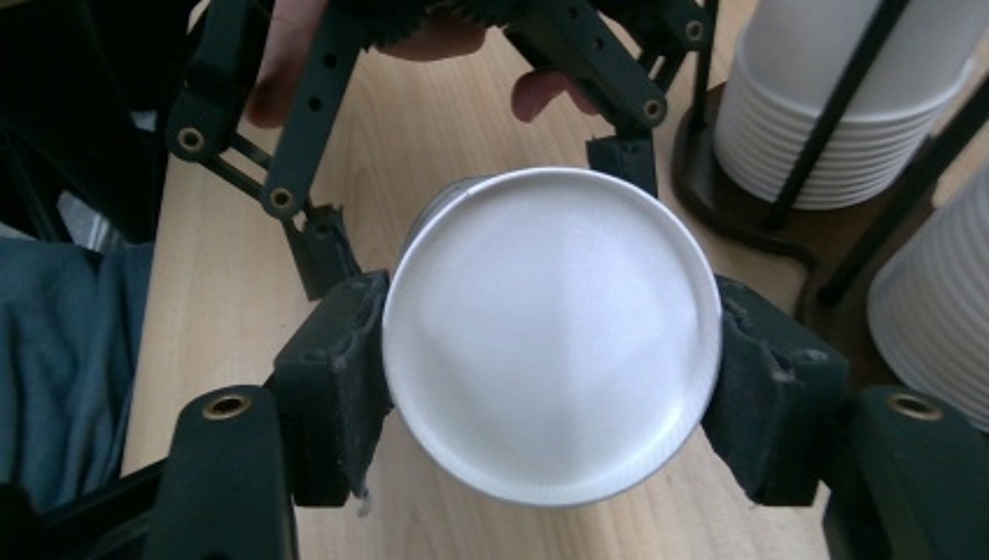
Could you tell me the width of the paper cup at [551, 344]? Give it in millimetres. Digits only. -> 55
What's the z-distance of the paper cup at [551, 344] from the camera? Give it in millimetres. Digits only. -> 84
